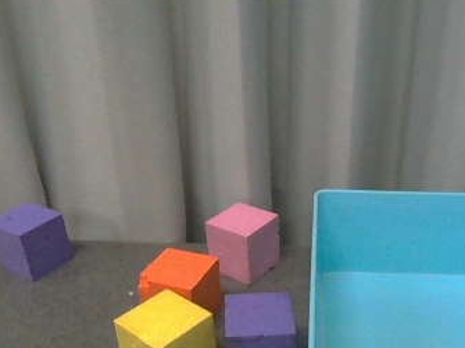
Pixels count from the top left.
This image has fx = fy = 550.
Query: What depth would a depth sensor at the camera report for the smooth block located at <244, 233>? Measure in centimeters.
Result: The smooth block located at <244, 233> lies at roughly 58.9 cm from the camera.
Query: What gripper opening do I need for the smooth block located at <244, 233>? Measure in centimeters.
Result: Side to side, the width of the smooth block located at <244, 233> is about 8.2 cm.
